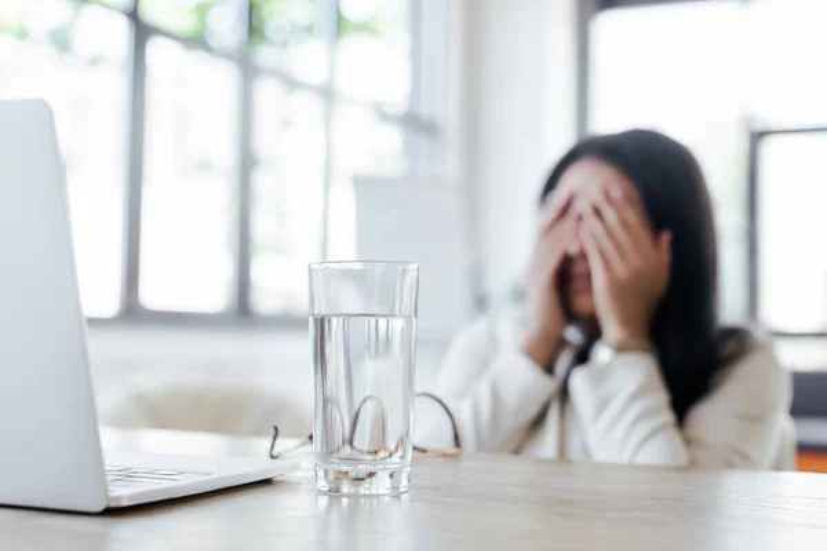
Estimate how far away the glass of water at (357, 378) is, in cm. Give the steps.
Edge pixels: (362, 261), (362, 494)
True span ≈ 14.0 cm
Span in the image = 494 − 261 = 233 px
Focal length ≈ 1020 px
Distance from the camera = focal length × true span ÷ span in the image = 1020 × 14.0 ÷ 233 = 61.3 cm
